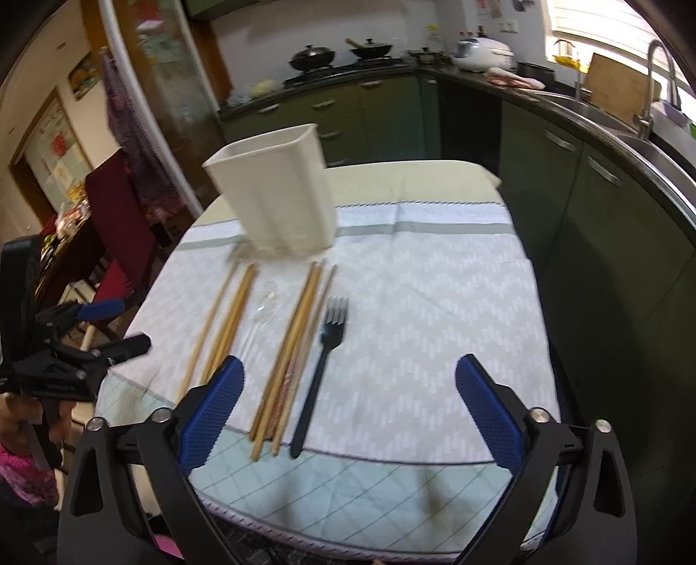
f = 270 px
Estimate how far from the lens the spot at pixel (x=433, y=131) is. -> Approx. 1.391 meters.
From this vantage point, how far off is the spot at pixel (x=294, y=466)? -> Approx. 0.195 meters.
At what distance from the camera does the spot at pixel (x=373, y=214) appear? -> Approx. 0.386 meters.
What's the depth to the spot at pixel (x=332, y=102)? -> Approx. 1.367 meters.
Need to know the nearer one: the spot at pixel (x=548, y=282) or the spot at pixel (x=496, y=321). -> The spot at pixel (x=496, y=321).
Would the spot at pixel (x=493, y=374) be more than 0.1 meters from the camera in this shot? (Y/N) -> Y.
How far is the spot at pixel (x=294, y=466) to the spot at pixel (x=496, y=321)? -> Approx. 0.238 meters.
